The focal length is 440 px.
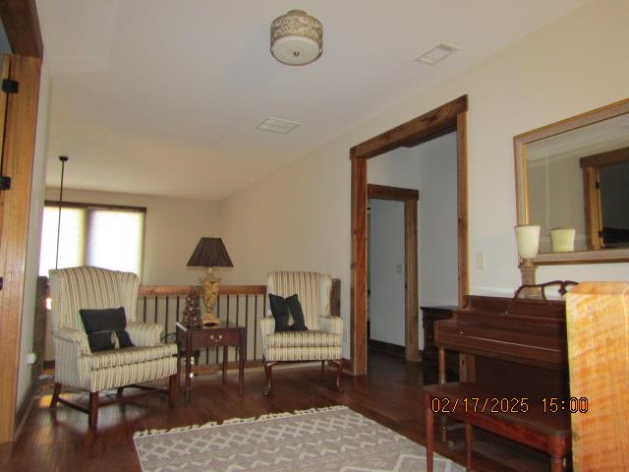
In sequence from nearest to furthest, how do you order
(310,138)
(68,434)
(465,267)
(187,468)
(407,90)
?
(187,468)
(68,434)
(465,267)
(407,90)
(310,138)

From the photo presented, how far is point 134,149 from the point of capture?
220 inches

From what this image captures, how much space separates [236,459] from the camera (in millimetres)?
2312

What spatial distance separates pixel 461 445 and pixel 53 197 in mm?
7793

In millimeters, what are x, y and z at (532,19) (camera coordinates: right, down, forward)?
(1350, -1344, 2711)

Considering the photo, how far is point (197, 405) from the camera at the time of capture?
10.6 feet

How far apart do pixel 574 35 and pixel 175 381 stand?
138 inches

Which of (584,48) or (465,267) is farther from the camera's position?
(465,267)

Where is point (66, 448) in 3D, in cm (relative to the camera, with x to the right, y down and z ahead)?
(-138, 118, 243)

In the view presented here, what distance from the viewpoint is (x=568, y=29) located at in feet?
8.61

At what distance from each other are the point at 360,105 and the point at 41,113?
262 cm

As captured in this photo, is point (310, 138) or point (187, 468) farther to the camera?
point (310, 138)

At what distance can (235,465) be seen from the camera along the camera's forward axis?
88.2 inches

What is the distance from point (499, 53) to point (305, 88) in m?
1.55

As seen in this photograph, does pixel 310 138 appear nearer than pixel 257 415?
No

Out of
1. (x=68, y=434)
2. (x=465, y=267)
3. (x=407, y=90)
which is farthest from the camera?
(x=407, y=90)

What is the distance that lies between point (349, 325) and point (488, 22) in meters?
3.03

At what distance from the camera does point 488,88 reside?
3.13 m

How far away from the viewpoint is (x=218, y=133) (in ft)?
16.3

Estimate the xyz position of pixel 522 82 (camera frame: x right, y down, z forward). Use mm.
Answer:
(1373, -1016, 2889)

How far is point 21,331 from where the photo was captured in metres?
2.61

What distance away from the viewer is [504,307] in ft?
8.07

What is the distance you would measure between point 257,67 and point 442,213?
287 centimetres
